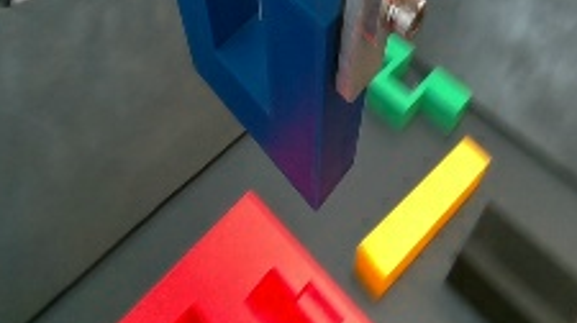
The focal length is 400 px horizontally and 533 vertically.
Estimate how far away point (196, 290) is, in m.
0.357
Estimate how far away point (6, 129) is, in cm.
37.2
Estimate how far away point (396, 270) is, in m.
0.418
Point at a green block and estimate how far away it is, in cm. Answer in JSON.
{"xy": [442, 98], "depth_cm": 57.0}
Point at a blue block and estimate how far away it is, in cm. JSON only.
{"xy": [275, 70], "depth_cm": 15.8}
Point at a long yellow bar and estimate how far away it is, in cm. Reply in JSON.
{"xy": [401, 237], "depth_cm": 42.8}
